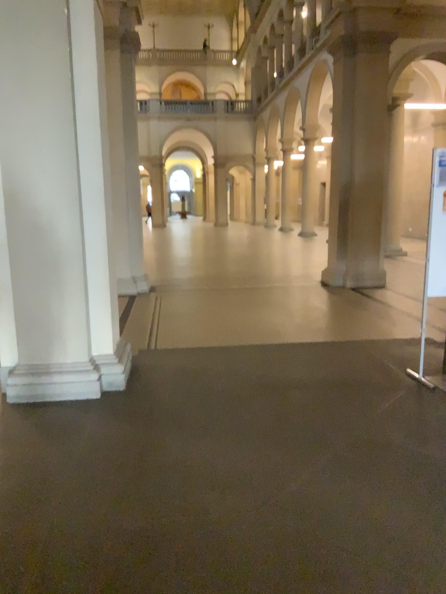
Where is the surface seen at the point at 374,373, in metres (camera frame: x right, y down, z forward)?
(1.36, 0.74, 4.43)

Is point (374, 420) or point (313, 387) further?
point (313, 387)

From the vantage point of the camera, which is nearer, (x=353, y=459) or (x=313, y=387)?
(x=353, y=459)

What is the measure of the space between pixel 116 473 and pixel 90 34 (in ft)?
10.6

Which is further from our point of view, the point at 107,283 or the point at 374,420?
the point at 107,283

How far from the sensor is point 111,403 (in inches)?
151

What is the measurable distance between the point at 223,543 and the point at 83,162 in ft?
9.48

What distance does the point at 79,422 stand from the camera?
3525mm

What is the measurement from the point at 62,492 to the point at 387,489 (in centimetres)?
175

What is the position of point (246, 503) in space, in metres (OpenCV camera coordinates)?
(0.13, 1.10, 2.56)

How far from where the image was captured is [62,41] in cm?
368

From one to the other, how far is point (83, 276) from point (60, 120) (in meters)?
1.21

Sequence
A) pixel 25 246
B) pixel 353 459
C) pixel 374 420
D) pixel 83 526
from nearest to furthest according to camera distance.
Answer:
pixel 83 526 < pixel 353 459 < pixel 374 420 < pixel 25 246

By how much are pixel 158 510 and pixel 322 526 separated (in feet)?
2.69

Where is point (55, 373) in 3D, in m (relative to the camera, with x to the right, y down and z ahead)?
(-1.36, 0.68, 4.03)

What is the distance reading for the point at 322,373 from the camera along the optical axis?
14.6 ft

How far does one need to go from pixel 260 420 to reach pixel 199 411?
0.47 meters

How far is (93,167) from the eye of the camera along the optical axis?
391cm

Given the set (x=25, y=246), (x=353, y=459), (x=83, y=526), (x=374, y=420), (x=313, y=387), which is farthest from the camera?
(x=313, y=387)

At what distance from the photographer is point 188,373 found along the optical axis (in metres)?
4.50

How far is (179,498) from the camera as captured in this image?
261 centimetres

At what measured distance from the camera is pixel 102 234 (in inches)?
162

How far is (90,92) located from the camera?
3.87 metres
